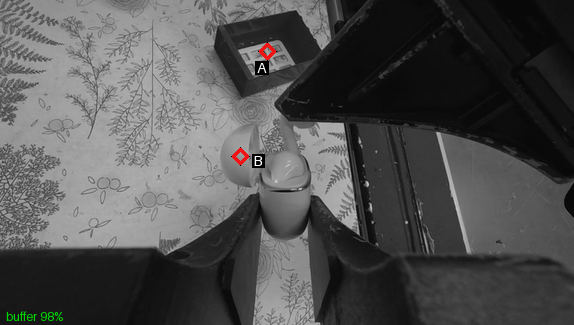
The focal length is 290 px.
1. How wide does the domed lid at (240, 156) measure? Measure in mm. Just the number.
16
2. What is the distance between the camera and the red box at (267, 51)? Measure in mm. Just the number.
328
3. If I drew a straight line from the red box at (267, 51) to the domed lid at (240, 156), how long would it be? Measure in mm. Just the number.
248
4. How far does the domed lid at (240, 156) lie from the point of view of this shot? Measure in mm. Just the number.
114
